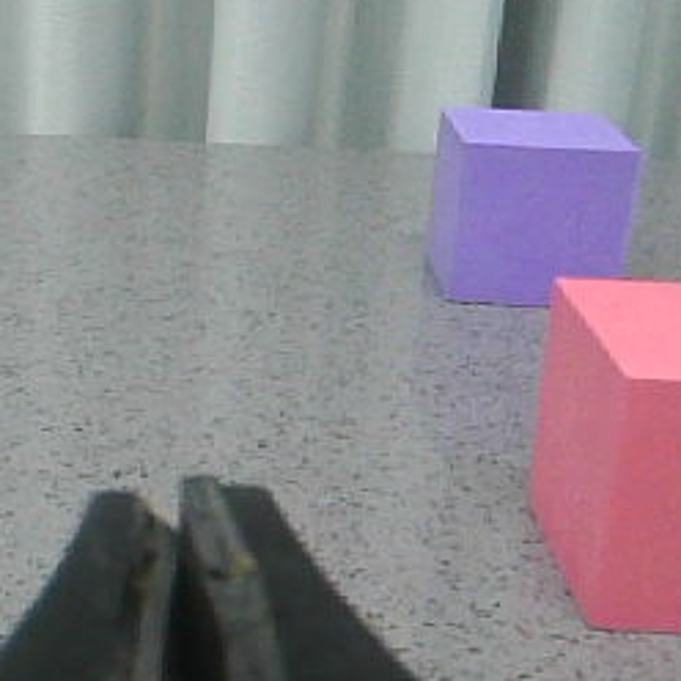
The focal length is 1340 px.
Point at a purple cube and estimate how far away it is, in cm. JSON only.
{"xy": [534, 188], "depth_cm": 47.3}
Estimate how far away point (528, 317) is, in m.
0.477
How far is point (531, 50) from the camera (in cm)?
71.3
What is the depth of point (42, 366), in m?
0.418
